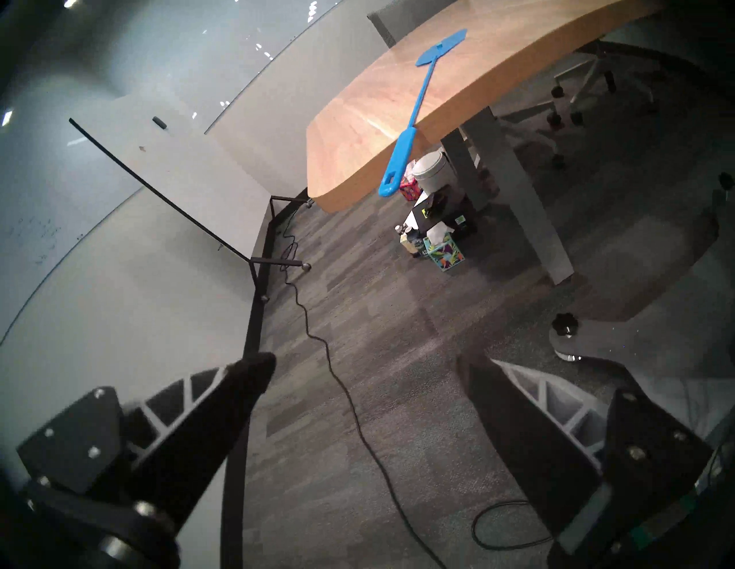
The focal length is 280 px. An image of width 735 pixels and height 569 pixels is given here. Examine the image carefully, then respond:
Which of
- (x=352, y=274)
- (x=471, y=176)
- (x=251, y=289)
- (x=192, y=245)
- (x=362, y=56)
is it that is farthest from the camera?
(x=362, y=56)

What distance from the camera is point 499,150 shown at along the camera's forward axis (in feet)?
2.16

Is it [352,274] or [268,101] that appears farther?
[268,101]

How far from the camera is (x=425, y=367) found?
989 mm

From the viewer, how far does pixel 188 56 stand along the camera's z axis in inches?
81.38

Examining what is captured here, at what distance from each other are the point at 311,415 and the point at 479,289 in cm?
89.2

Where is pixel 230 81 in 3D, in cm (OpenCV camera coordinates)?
(-124.8, -186.8, 229.5)

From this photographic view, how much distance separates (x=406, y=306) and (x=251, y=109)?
2521mm

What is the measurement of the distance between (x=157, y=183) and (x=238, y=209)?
2.274 ft

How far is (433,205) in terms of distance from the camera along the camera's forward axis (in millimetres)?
1199

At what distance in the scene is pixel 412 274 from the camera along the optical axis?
1.31 meters

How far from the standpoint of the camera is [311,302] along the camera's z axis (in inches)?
69.91

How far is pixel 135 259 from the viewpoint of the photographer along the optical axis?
1.45 meters

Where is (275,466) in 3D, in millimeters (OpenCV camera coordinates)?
(-403, 832, 1163)

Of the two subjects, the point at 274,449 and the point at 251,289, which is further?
the point at 251,289

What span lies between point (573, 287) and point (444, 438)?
0.61m

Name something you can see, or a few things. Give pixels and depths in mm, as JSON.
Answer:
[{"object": "swatter", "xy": [413, 115], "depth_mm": 317}]

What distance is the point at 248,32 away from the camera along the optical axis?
2069 mm
